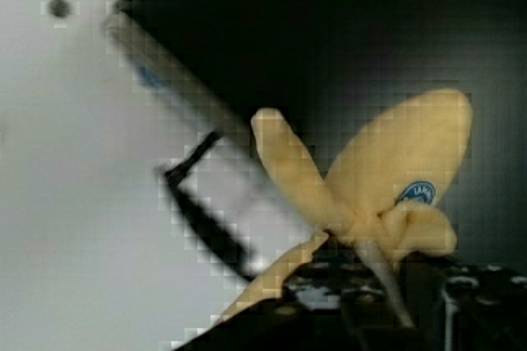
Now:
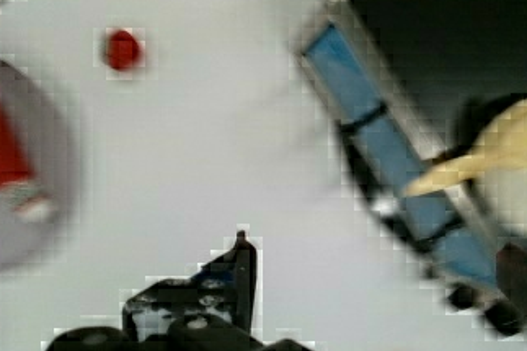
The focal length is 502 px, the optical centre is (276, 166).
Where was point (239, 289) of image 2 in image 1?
on the gripper
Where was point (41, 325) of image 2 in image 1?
out of view
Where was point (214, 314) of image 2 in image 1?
on the gripper
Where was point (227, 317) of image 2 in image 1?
on the gripper
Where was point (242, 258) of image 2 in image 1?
on the gripper
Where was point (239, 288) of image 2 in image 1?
on the gripper
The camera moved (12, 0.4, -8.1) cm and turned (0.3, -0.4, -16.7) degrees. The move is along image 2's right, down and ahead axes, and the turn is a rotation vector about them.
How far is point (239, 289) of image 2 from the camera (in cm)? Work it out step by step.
Same point in image 1: it moves with the camera, so can't triangulate
Depth by eye ≈ 12.2 cm
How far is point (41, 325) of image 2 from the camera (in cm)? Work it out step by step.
Same point in image 1: out of view, so can't triangulate
Depth by eye ≈ 57.0 cm
